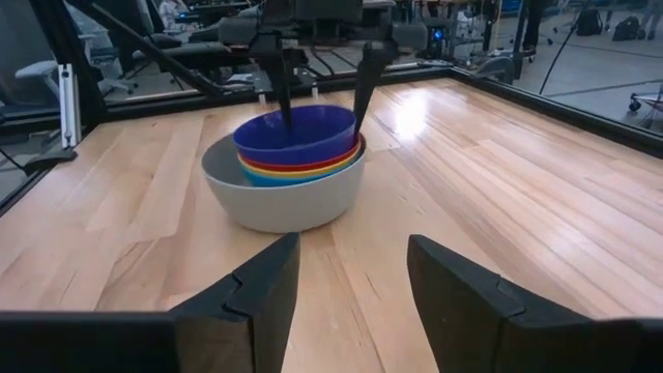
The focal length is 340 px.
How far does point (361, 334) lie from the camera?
21.7 cm

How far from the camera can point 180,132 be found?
580 millimetres

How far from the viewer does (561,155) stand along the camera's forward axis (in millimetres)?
412

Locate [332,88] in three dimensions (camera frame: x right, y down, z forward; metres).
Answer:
(0.006, -0.220, 0.739)

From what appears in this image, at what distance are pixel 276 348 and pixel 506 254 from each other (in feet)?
0.82

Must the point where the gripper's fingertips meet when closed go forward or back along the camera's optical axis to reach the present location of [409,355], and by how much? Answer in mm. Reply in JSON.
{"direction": "forward", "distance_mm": 93}

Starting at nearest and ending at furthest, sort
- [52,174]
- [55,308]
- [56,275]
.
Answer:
[55,308] → [56,275] → [52,174]

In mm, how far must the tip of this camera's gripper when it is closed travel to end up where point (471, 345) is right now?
47

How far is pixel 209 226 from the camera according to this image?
0.33 m

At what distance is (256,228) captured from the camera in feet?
1.01

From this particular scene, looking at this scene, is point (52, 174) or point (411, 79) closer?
point (52, 174)

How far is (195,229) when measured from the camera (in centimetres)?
32.9

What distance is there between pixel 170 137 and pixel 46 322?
0.59 meters

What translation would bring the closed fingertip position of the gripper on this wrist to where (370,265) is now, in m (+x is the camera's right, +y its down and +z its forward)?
(0.023, 0.043, 0.162)

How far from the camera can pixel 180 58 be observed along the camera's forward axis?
40.34 inches

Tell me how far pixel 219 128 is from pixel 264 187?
324 mm

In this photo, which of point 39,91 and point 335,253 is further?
point 39,91

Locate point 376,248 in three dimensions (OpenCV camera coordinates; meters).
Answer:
(0.040, 0.051, 0.288)

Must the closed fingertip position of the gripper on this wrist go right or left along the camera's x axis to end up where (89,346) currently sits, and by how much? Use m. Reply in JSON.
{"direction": "left", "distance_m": 0.035}

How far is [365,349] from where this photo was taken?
20.8cm

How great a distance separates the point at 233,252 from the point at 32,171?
0.40 m

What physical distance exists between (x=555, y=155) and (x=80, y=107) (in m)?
0.77

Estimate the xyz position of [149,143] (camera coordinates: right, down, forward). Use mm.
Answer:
(-289, -73, 540)

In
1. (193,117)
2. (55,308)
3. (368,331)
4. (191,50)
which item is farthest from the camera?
(191,50)

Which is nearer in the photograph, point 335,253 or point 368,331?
point 368,331

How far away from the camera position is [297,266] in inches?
3.85

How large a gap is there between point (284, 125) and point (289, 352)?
0.22m
